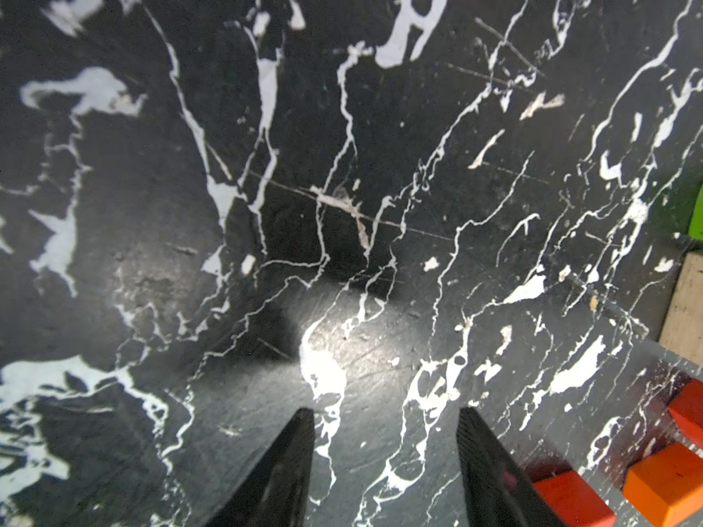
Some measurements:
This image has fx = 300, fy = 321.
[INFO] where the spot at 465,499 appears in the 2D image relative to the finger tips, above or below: Below.
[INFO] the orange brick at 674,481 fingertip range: 27.0cm.
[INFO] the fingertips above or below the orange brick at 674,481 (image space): Above.
